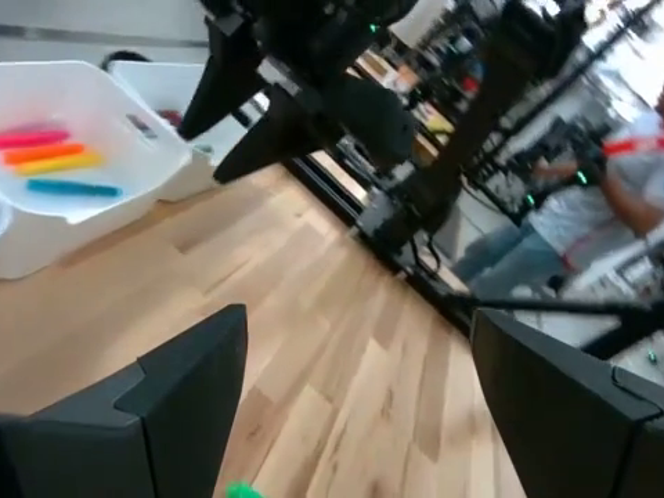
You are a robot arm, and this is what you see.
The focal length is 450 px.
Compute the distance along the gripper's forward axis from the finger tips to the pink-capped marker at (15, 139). 31.1 centimetres.
